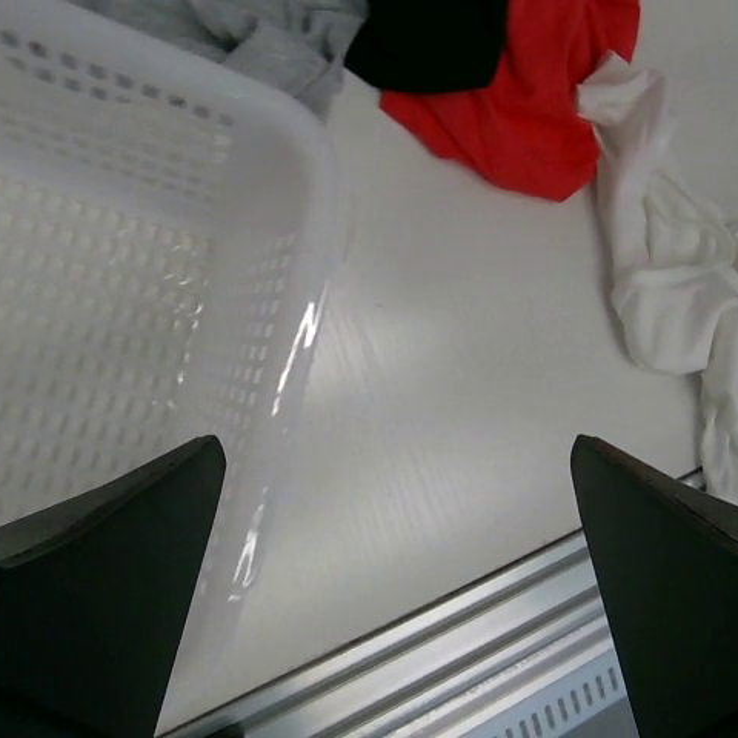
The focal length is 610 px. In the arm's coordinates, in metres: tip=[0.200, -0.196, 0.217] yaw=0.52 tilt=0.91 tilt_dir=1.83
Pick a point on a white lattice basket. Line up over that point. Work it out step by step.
White lattice basket: at (123, 208)
Where the gripper would land: (284, 403)
Offset right in the picture ≈ -0.085 m
Offset up in the picture ≈ 0.105 m
Picture right, in the arm's axes = (cos(yaw), sin(yaw)) = (cos(0.52), sin(0.52)) = (0.868, 0.497)
Picture up, in the arm's axes = (-sin(yaw), cos(yaw)) = (-0.497, 0.868)
Move = offset right · picture right + offset up · picture up = -0.085 · (0.868, 0.497) + 0.105 · (-0.497, 0.868) = (-0.126, 0.049) m
Goal = tip + move = (0.200, -0.196) + (-0.126, 0.049) = (0.074, -0.147) m
Length of the move = √((-0.126)² + 0.049²) = 0.135 m
Already lined up (within 0.02 m)? 0.135 ≥ 0.02, so no
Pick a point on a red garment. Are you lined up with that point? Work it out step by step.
Red garment: at (515, 131)
Where the gripper would land: (284, 403)
Offset right in the picture ≈ 0.132 m
Offset up in the picture ≈ 0.163 m
Picture right, in the arm's axes = (cos(yaw), sin(yaw)) = (cos(0.52), sin(0.52)) = (0.868, 0.497)
Picture up, in the arm's axes = (-sin(yaw), cos(yaw)) = (-0.497, 0.868)
Move = offset right · picture right + offset up · picture up = 0.132 · (0.868, 0.497) + 0.163 · (-0.497, 0.868) = (0.034, 0.207) m
Goal = tip + move = (0.200, -0.196) + (0.034, 0.207) = (0.234, 0.011) m
Length of the move = √(0.034² + 0.207²) = 0.210 m
Lined up (within 0.02 m)? 0.210 ≥ 0.02, so no
